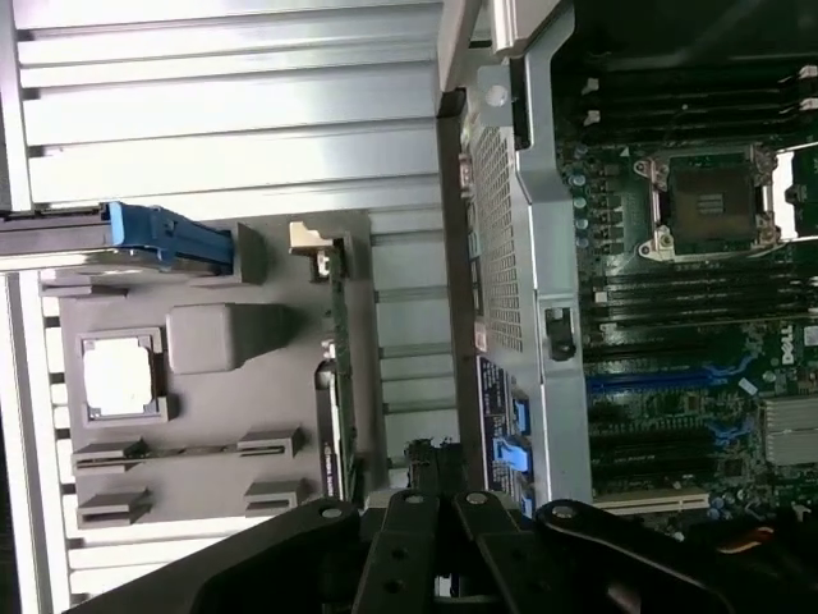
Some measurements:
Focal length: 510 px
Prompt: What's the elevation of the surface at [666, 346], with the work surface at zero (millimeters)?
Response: About 17 mm

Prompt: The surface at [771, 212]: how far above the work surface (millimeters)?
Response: About 20 mm

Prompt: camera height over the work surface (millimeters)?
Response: About 352 mm

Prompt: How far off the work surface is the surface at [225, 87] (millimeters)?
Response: About 0 mm

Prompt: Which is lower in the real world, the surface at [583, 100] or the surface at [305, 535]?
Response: The surface at [583, 100]

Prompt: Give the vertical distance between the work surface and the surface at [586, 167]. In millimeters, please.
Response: About 17 mm

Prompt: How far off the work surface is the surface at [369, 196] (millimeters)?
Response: About 0 mm

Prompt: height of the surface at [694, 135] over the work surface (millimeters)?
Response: About 15 mm

